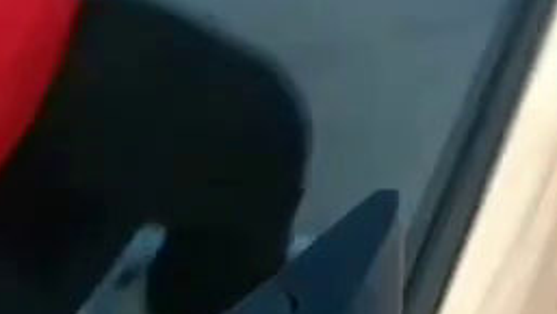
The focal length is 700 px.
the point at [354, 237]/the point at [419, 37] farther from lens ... point at [419, 37]
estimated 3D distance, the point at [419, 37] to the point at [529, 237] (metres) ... 1.1
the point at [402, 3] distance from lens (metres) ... 1.3
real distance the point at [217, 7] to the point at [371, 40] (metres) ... 0.3
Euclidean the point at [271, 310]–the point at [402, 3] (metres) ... 1.3
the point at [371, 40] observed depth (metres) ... 1.3
